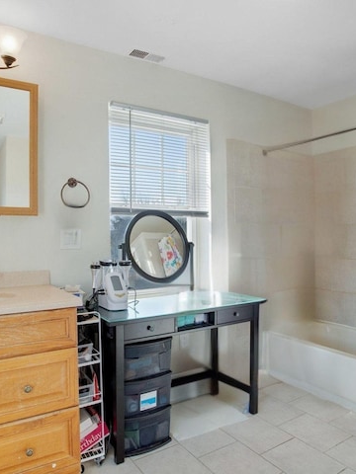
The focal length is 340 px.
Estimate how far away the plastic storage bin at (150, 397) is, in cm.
189.7
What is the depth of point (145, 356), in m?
1.923
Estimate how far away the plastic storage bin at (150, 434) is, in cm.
189.6
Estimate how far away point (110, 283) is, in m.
1.925
